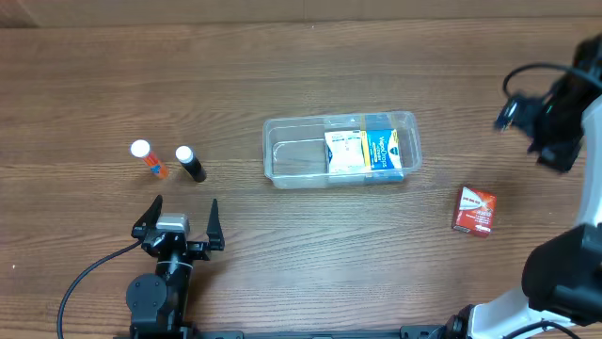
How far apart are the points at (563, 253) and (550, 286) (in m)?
0.042
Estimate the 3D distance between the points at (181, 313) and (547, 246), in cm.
51.6
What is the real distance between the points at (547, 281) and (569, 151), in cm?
31.2
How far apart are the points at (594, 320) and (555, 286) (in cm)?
6.9
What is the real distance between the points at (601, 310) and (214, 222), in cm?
53.2
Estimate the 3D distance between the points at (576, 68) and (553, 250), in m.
0.302
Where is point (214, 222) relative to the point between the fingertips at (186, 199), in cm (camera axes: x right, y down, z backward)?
5.9, 3.6, 4.5
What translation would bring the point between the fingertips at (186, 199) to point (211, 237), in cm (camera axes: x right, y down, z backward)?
5.3, 6.0, 4.9
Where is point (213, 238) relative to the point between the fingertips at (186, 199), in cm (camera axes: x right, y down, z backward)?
5.6, 6.2, 4.5
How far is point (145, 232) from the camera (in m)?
0.693
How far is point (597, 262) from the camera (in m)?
0.425
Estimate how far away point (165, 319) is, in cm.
61.1
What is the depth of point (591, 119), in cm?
51.5
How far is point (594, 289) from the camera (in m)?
0.457
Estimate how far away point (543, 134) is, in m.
0.662
